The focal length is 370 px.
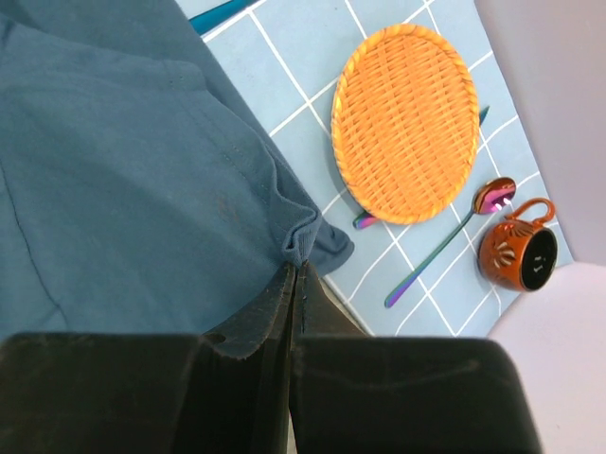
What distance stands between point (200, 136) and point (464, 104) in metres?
0.263

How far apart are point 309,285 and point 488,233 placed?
38.2 centimetres

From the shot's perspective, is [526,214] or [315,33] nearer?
[315,33]

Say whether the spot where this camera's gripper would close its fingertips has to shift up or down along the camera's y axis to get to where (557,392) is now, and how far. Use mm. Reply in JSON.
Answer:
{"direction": "down", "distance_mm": 168}

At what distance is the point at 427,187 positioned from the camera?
0.369m

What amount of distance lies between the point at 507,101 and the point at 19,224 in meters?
0.475

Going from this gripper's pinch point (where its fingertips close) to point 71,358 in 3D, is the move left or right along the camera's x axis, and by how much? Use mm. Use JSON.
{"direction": "left", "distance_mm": 16}

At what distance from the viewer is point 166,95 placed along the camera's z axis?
0.855 feet

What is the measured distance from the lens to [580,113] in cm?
38.3

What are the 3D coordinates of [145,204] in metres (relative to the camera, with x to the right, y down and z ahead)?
(-0.116, -0.014, 0.261)

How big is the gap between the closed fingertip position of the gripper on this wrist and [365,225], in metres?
0.215

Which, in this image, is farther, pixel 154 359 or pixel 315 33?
pixel 315 33

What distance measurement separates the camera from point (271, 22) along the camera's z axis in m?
0.287

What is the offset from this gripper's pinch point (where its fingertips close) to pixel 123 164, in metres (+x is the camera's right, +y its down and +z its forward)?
(-0.121, -0.060, 0.100)

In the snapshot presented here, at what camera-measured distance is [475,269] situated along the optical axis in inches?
17.68

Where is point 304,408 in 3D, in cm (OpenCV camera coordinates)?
(0.0, 1.5, 3.0)

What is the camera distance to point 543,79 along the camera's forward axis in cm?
38.9

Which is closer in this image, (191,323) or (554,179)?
(191,323)

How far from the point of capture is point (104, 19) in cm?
23.3

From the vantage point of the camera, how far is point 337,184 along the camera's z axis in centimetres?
33.7

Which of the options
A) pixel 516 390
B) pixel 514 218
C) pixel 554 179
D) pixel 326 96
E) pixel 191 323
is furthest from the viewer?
pixel 554 179

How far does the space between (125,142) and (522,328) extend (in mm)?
507

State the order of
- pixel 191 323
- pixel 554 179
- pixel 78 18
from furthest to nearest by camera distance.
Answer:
pixel 554 179 → pixel 191 323 → pixel 78 18

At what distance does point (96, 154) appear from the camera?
0.241 m

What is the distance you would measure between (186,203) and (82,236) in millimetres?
72

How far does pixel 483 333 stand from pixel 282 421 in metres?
0.482

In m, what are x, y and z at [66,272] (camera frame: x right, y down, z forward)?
(-0.166, 0.033, 0.251)
